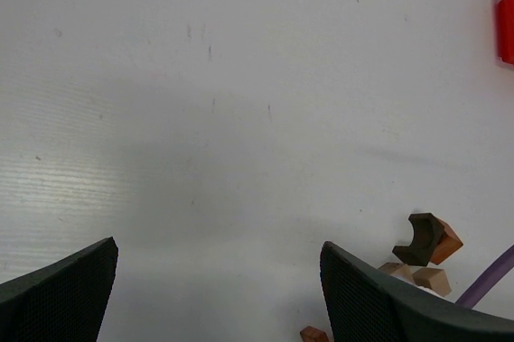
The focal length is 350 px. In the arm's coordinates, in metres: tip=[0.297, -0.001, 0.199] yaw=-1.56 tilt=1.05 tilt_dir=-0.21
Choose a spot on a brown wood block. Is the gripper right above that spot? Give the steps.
Brown wood block: pixel (433, 278)
Spot straight below the gripper: (150, 247)
Offset right in the image: about 0.329 m
Offset up in the image: about -0.034 m
Image right, in the arm's axes = (cos(yaw), sin(yaw)) = (cos(-1.56), sin(-1.56)) = (0.011, -1.000)
Image up, in the arm's axes = (-sin(yaw), cos(yaw)) = (1.000, 0.011)
Move = offset right * image right + offset up * image up = 0.329 * (0.011, -1.000) + (-0.034) * (1.000, 0.011) = (-0.030, -0.329) m
Goal = tip + move = (0.297, -0.001) + (-0.030, -0.329) = (0.267, -0.330) m
Length of the move = sqrt((-0.030)^2 + (-0.329)^2) = 0.330 m
Lined up (within 0.02 m)? 0.330 >= 0.02, so no
